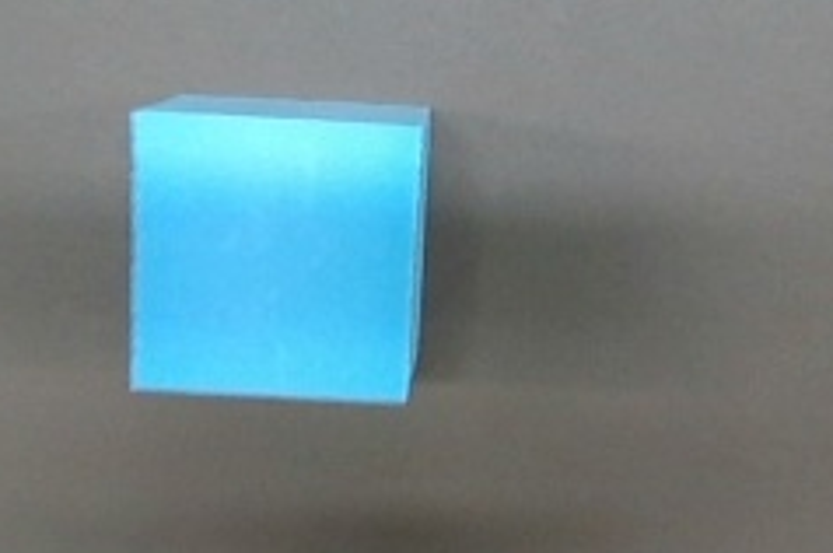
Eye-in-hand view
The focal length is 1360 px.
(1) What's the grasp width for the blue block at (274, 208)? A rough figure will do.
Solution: 6 cm
